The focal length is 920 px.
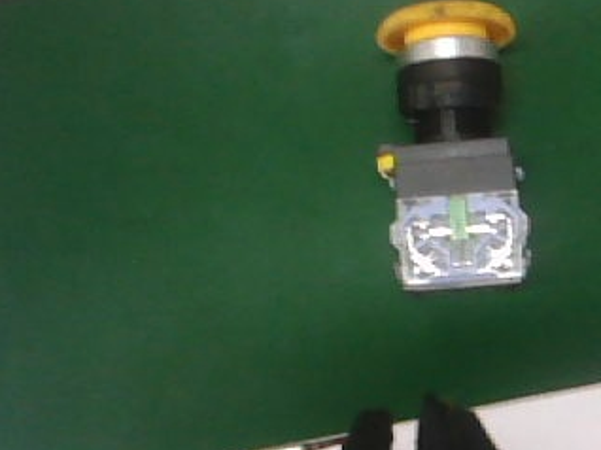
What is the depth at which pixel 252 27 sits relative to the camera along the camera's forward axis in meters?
0.29

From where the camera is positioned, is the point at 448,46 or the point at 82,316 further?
the point at 82,316

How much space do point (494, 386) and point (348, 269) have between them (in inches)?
2.13

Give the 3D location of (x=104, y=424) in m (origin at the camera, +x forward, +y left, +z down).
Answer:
(0.279, 0.057, 0.058)

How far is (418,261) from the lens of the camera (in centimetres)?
25.4

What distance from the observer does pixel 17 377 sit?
0.945 feet

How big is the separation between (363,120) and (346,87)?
11 mm

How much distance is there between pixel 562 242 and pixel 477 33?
0.06m

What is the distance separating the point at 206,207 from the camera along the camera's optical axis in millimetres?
284

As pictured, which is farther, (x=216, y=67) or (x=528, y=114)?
(x=216, y=67)

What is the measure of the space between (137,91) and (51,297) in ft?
0.22

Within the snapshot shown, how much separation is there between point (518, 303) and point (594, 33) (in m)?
0.08

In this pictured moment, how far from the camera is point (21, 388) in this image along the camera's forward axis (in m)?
0.29

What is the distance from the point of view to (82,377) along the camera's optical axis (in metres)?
0.28

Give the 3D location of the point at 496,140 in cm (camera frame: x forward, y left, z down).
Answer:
(25.2, -5.4, -2.3)

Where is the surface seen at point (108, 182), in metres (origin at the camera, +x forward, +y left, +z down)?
(0.292, 0.057, -0.013)

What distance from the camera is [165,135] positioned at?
11.45 inches

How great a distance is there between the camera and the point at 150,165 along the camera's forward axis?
290mm

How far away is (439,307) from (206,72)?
10.1 cm

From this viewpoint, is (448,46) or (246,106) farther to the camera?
(246,106)

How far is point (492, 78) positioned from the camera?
0.850ft
